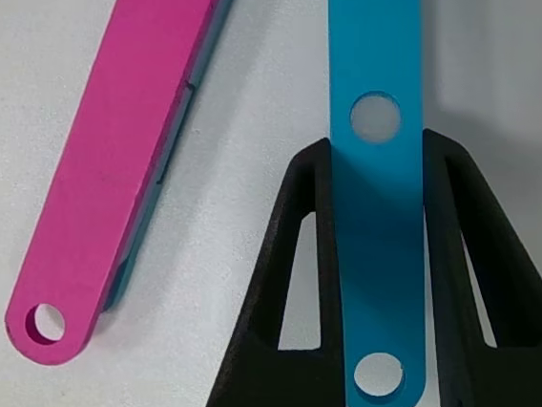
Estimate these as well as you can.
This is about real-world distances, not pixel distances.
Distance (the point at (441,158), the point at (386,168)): 1.1 cm
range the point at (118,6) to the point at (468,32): 7.5 cm
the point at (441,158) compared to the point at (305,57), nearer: the point at (441,158)
